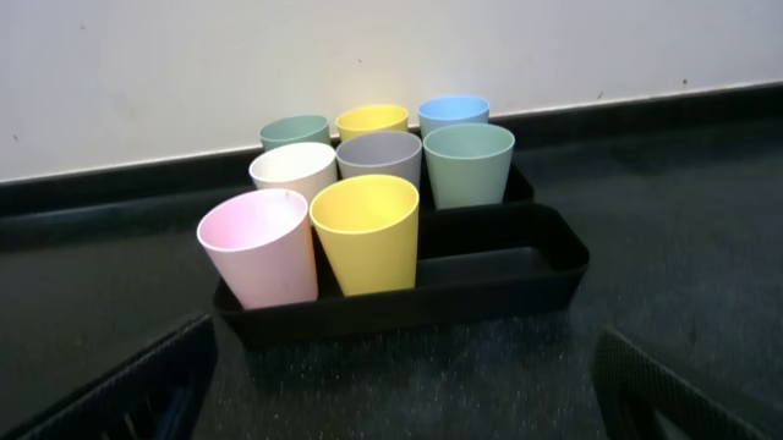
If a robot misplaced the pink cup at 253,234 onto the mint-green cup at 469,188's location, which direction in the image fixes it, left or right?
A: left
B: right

A

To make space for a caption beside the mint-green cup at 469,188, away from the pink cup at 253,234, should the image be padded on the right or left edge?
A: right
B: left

A

